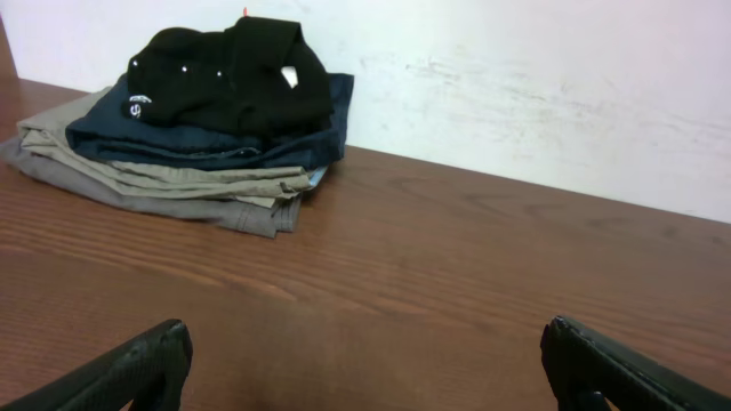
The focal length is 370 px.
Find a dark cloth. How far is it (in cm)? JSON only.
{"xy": [209, 78], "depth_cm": 40.0}
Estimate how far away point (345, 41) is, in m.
0.526
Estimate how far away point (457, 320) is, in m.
0.332
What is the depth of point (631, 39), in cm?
50.8
